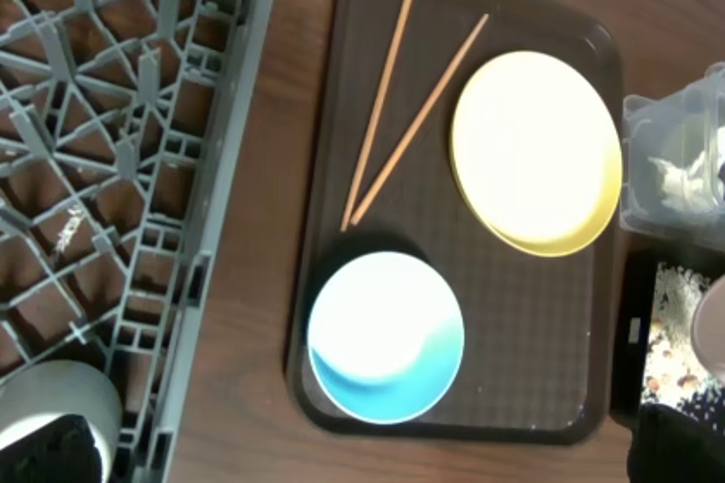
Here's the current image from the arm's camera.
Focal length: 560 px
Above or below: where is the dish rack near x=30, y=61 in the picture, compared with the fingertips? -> above
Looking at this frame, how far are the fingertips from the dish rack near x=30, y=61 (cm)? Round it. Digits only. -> 38
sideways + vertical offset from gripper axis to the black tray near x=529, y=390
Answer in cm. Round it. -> 15 right, 26 down
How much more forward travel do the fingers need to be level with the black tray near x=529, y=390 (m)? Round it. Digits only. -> 0.32
